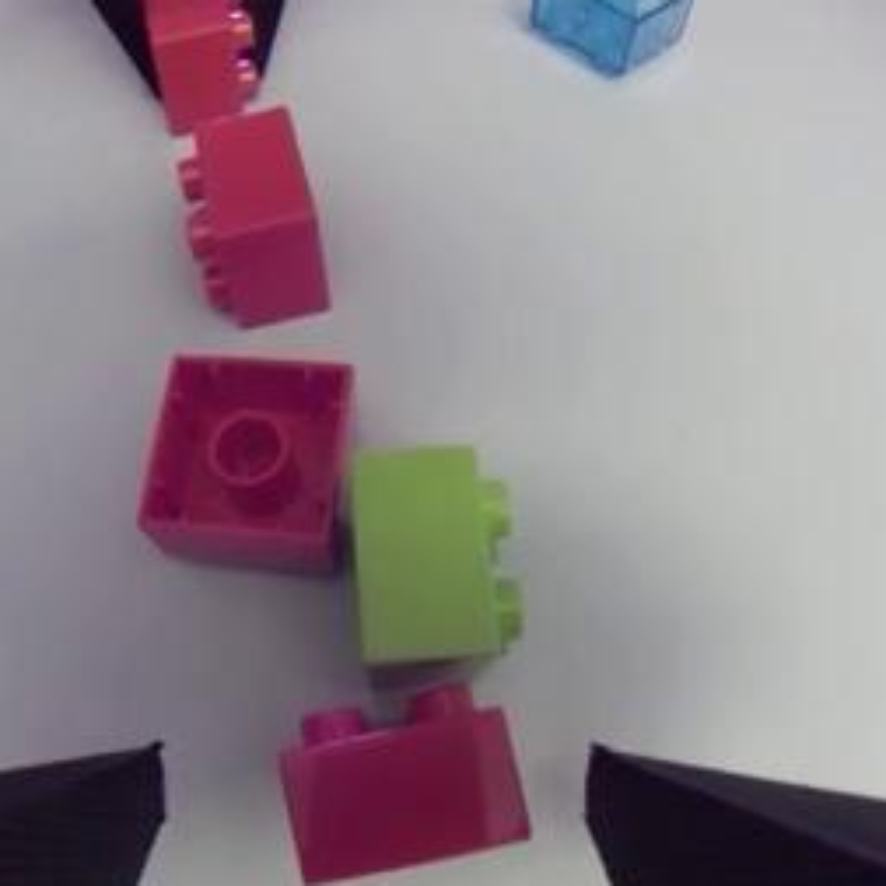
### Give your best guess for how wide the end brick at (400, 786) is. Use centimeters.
1.9 centimeters, roughly.

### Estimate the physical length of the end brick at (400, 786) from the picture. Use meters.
About 0.032 meters.

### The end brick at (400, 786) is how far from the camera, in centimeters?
The depth is 10.5 centimeters.

